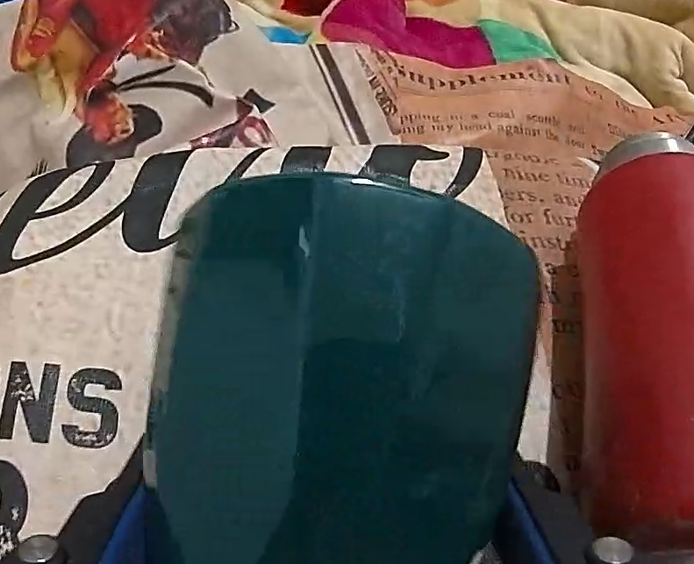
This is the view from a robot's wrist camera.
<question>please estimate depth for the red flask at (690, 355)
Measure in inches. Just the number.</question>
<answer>3.9</answer>
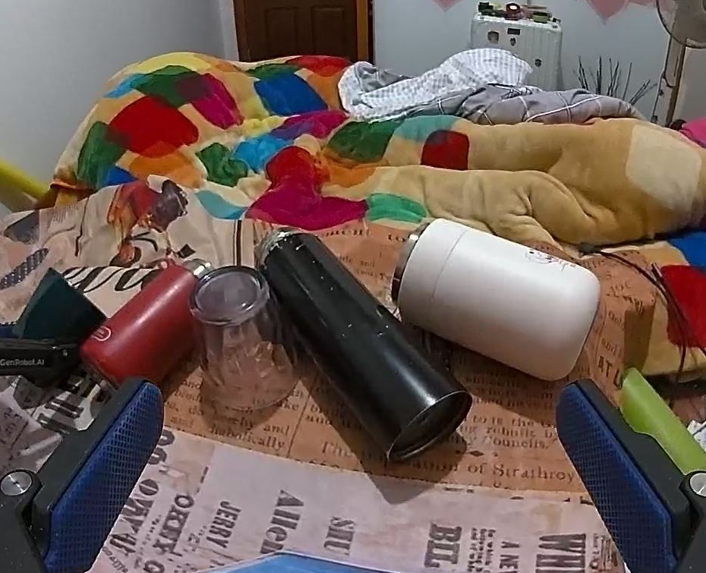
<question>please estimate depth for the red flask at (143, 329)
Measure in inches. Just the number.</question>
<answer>12.2</answer>
